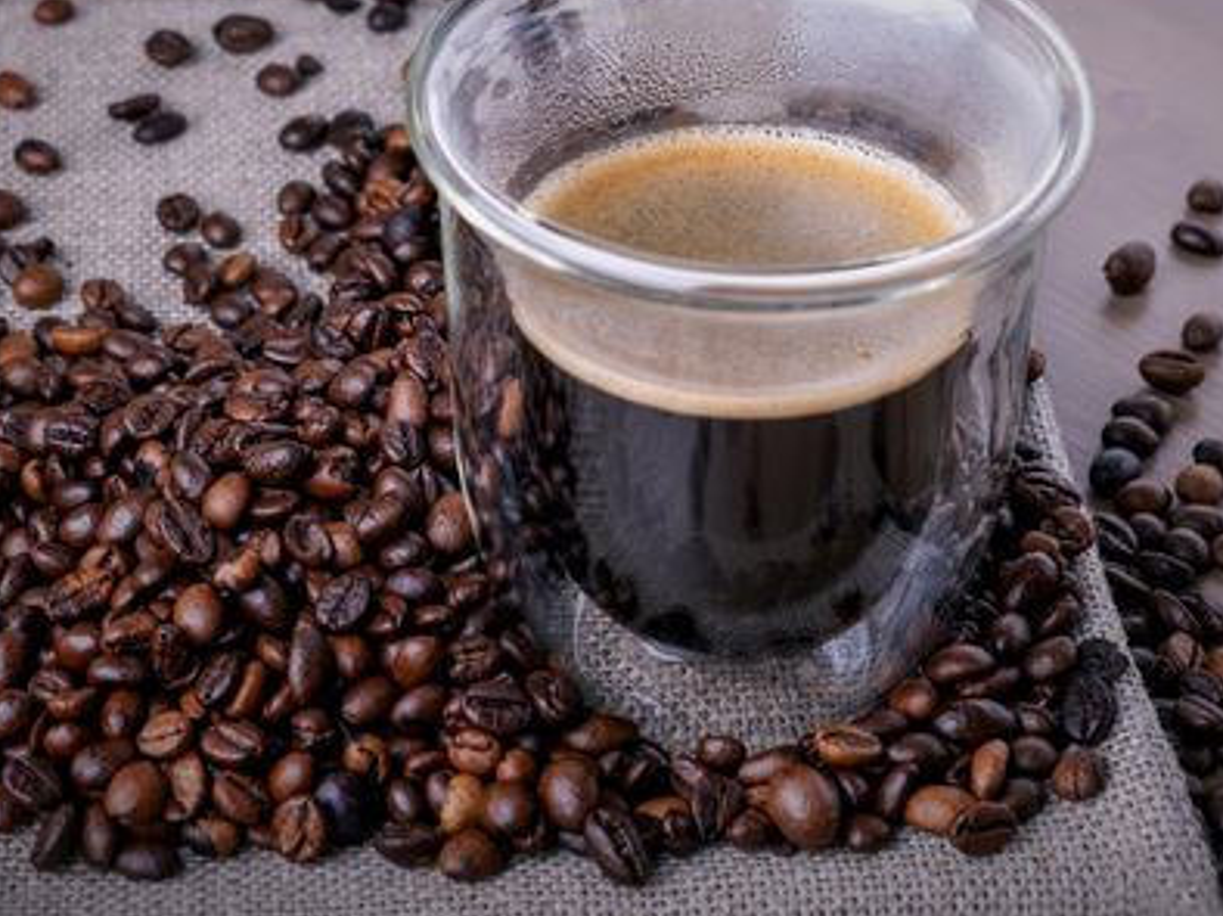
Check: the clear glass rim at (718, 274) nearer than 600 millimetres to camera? yes
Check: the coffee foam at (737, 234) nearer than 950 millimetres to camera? yes
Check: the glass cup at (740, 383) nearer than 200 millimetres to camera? no
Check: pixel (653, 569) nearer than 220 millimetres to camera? no
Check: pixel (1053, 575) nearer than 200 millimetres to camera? no
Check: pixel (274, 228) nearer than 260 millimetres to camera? no
